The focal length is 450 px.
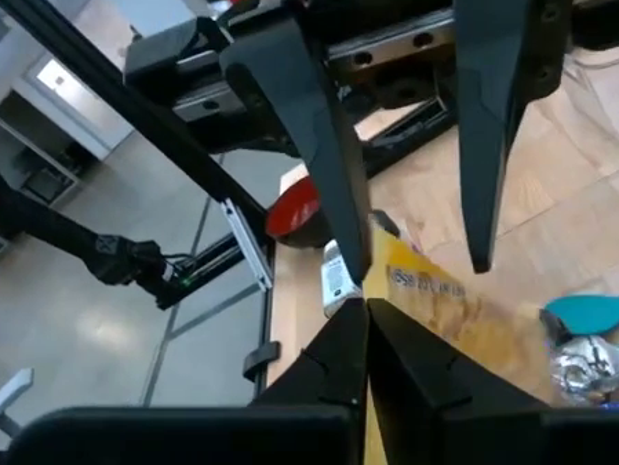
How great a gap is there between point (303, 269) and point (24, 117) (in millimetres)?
5466

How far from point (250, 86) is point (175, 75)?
39 mm

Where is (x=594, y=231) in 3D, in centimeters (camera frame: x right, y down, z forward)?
(25.1, -0.1, 38.2)

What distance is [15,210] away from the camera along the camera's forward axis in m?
0.66

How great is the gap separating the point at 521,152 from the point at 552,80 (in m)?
0.40

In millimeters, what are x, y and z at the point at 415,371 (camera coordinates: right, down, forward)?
(16, 21, 67)

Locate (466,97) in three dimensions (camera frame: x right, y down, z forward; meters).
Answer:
(0.042, -0.036, 0.117)

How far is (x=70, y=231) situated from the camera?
0.72 metres

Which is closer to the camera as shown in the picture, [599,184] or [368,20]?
[368,20]

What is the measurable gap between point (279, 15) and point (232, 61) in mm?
22

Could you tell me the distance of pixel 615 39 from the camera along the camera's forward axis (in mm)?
145

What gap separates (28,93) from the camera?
487.3 cm

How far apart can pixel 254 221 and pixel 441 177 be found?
300 mm

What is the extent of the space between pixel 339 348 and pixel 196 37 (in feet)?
0.40

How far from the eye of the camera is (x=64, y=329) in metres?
3.90

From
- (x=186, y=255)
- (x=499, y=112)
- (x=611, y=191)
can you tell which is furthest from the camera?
(x=186, y=255)

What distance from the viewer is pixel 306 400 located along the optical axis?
0.191 feet

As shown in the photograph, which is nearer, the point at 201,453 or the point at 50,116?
the point at 201,453

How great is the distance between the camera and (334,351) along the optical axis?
0.244 ft

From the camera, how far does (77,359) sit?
3380 millimetres

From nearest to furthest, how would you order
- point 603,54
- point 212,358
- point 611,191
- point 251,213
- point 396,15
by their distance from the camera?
point 396,15
point 611,191
point 603,54
point 251,213
point 212,358

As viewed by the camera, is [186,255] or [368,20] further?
[186,255]

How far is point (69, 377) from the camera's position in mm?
3263
